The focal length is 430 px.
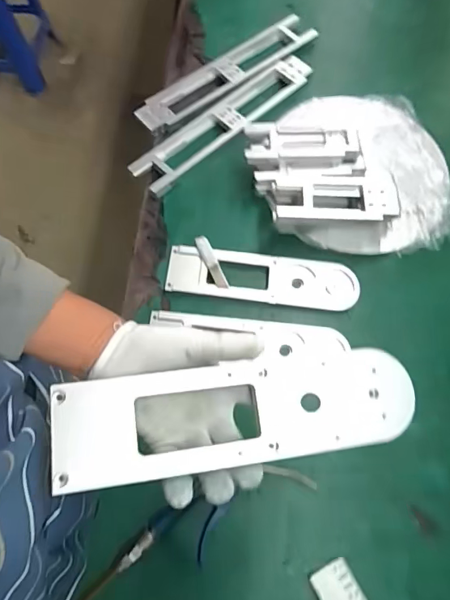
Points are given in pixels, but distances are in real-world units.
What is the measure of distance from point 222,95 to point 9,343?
62.1 cm

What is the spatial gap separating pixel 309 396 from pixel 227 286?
1.067 feet

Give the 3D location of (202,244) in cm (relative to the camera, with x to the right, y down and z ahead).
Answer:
(-3.7, -8.9, 68.0)

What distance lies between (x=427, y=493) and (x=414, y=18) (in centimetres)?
88.6

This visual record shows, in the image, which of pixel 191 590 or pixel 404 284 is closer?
pixel 191 590

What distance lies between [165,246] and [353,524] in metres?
0.484

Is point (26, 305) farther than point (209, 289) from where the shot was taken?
No

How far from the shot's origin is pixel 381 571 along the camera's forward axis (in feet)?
1.736

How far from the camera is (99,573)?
1.699 feet

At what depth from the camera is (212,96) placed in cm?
78.0

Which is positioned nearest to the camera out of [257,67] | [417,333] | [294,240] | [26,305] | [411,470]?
[26,305]

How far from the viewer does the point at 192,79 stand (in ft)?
2.587

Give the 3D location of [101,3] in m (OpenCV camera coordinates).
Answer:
(-0.470, -1.126, 1.616)

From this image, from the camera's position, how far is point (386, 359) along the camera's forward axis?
0.384 m

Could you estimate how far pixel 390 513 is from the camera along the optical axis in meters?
0.560

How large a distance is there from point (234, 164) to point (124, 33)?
4.161 feet

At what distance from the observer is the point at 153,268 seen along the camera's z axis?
27.05 inches

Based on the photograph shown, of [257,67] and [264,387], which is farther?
[257,67]

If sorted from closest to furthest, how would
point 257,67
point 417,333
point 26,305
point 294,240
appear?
point 26,305 < point 417,333 < point 294,240 < point 257,67

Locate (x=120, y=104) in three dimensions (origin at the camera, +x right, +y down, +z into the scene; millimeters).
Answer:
(-456, -852, 1859)

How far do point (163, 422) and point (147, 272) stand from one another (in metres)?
0.359

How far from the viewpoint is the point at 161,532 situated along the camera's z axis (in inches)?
21.14

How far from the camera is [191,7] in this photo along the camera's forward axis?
0.909 metres
